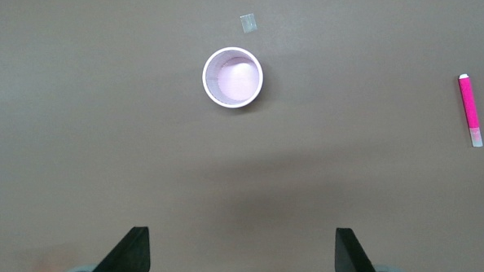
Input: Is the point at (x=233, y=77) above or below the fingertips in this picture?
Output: above
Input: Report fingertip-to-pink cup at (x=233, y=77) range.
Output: 398 millimeters
